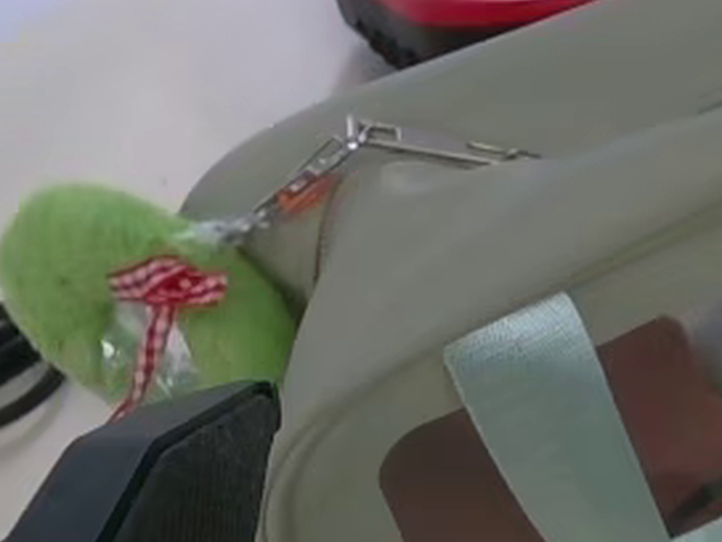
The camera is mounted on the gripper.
The green plush keychain at 102,272 is at a depth of 0.225 m.
By my estimate, the surface at 566,476 is 0.196 m from the camera.
Measured from the camera, the surface at 521,227 is 0.186 m away.
